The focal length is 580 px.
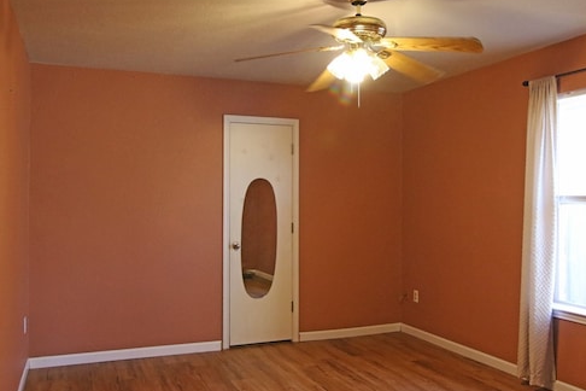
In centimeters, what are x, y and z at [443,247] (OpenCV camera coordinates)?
(140, 49, 532)

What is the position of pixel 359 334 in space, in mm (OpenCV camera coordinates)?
(670, 1393, 5754)

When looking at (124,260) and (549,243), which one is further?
(124,260)

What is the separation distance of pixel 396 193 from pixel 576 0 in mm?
3036

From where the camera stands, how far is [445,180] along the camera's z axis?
5279mm

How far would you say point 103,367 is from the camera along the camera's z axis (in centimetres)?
471

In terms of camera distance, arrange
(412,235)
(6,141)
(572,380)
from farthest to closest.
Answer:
(412,235)
(572,380)
(6,141)

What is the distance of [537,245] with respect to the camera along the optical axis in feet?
13.3

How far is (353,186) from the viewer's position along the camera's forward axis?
578 centimetres

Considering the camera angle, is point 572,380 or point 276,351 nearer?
point 572,380

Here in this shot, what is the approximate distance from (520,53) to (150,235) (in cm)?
336

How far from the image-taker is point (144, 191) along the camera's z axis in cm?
501

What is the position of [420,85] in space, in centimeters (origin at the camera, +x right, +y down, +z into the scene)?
(123, -107, 555)

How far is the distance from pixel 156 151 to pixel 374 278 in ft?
8.19

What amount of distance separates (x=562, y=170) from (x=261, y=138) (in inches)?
104

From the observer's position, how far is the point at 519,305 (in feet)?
14.4

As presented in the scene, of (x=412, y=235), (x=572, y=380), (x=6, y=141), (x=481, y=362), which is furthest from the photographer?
(x=412, y=235)

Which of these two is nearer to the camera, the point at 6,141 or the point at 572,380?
the point at 6,141

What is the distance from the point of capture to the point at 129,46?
417cm

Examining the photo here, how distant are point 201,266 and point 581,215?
10.2 ft

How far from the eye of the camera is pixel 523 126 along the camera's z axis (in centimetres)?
437

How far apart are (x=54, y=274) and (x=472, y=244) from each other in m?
3.49

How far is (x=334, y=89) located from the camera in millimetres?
5714
